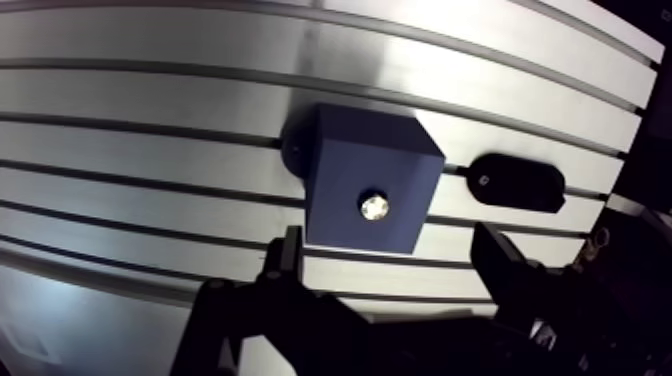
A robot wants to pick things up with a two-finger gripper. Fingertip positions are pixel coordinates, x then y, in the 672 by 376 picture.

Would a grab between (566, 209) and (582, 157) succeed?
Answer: No

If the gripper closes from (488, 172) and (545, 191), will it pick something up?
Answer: No

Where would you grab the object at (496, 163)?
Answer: [[511, 216], [527, 143]]

